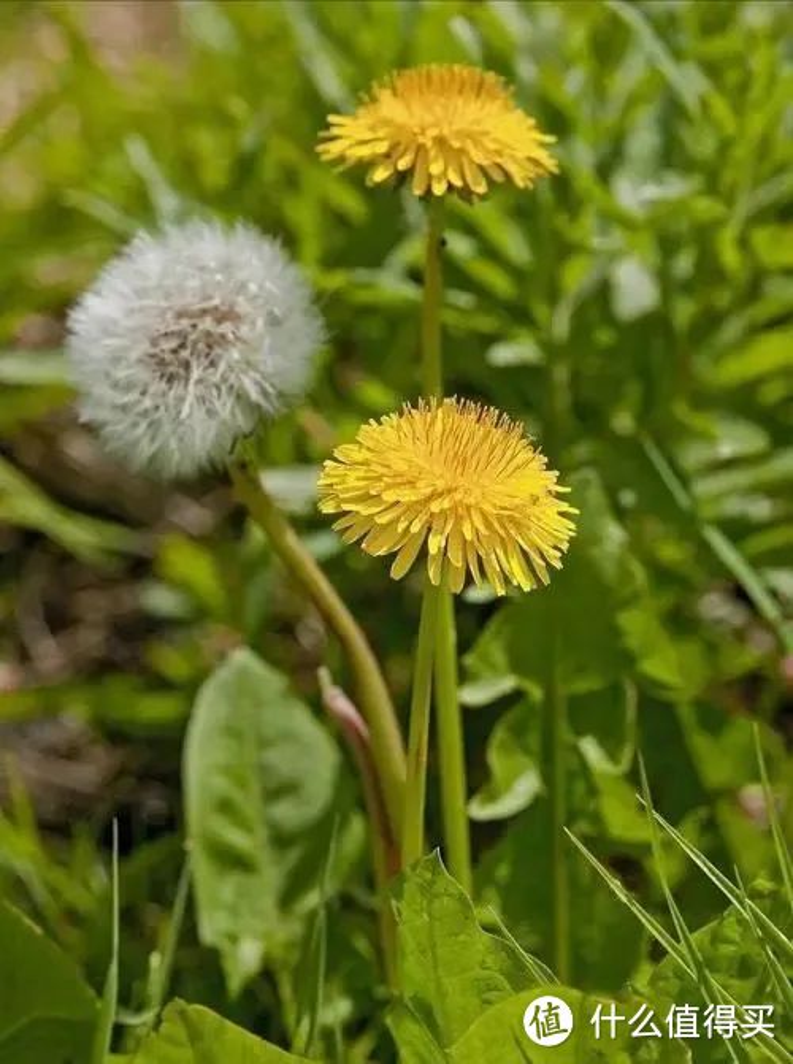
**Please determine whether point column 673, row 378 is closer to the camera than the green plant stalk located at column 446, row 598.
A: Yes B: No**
B

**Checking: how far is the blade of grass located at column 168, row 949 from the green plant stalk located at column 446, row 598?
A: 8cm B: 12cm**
A

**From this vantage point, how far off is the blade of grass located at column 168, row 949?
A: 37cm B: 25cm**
A

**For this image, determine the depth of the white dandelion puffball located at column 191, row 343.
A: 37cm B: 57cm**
A

